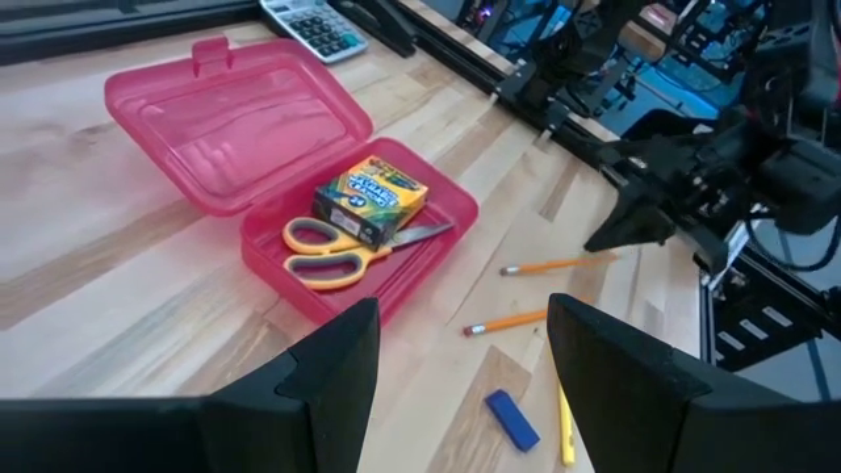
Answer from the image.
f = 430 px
> Which horizontal direction, as seen in the wrist camera image, should the yellow-handled scissors at pixel [339, 251] be moved so it's aligned with the gripper?
Right
> Is 150 mm forward too short, in the sense that the gripper's fingertips would stop short of the yellow-handled scissors at pixel [339, 251]?
Yes
> Is the green-and-yellow crayon box at pixel [372, 199] sitting more than 42 mm off the gripper's centerline?
Yes
